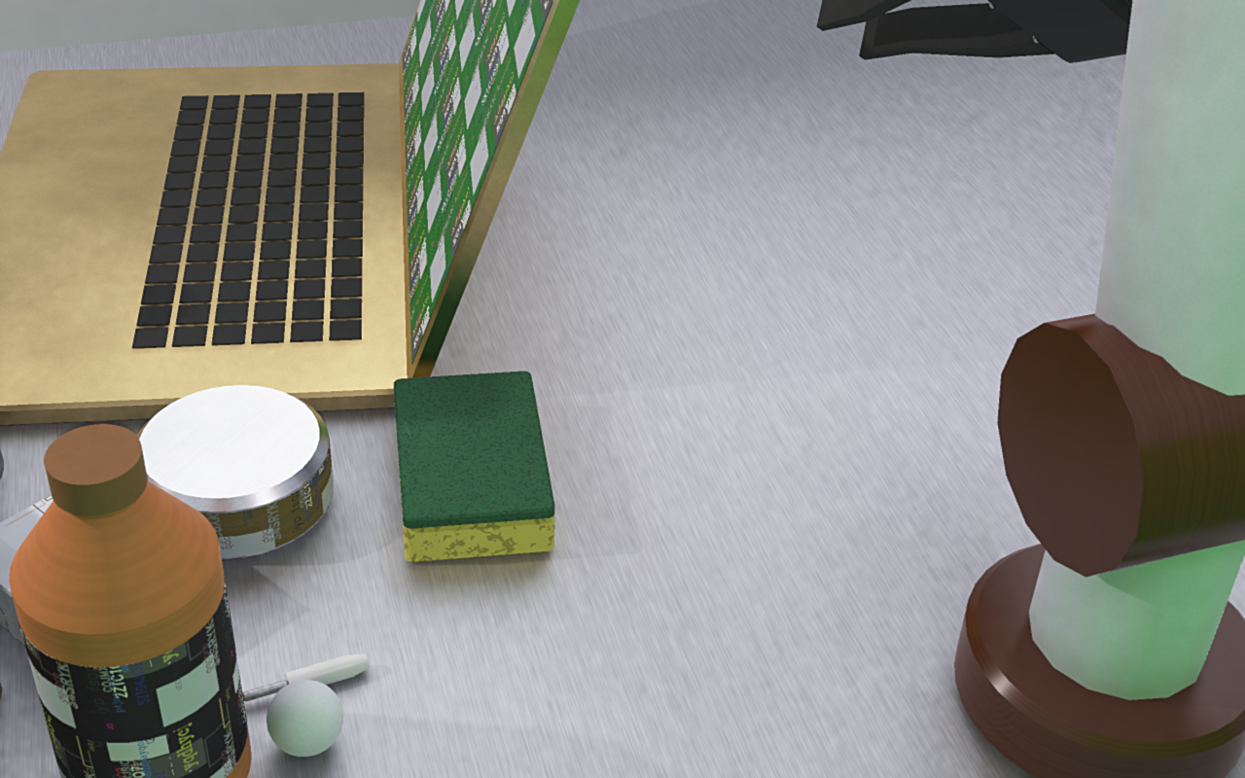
Question: hey which is further back, the can at [243, 464] or the laptop at [258, 218]
Answer: The laptop.

Question: Estimate the real-world distance between point [1049, 391] and the plug at [315, 673]. [inches]
Answer: 11.8 in.

Question: How far off is point [0, 169] from whoever took this picture (inches)?
Answer: 36.2 in.

Question: Which lies at the greater depth: point [609, 734] or point [1179, 200]?
Answer: Point [609, 734].

Question: In this picture, how far from the camera is the sponge at [472, 467] (inches)?
Answer: 27.9 in.

